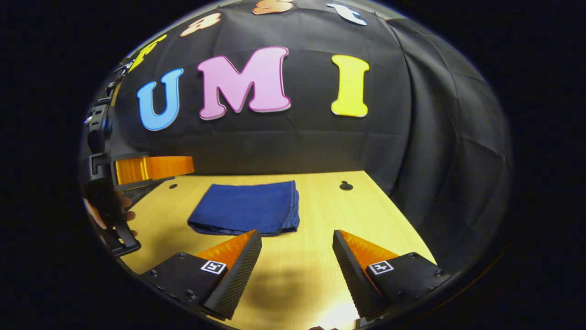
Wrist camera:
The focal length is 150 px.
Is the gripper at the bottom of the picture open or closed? The gripper is open.
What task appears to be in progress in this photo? Folding cloth
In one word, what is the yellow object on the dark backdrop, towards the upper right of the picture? Letter
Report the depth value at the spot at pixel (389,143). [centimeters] 56.5 cm
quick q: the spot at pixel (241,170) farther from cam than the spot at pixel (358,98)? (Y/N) Y
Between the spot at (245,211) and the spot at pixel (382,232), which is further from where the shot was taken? The spot at (245,211)
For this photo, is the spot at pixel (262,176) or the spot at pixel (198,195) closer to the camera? The spot at pixel (198,195)
